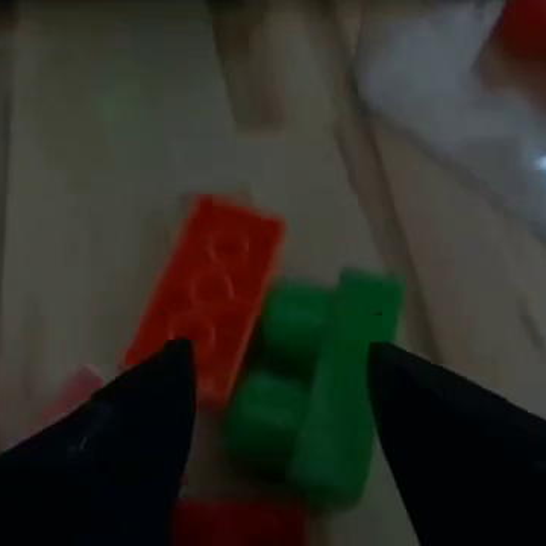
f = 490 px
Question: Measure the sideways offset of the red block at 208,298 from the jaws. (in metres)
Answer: Maybe 0.020 metres left.

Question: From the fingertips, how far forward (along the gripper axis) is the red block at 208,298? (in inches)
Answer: Around 1.6 inches forward.

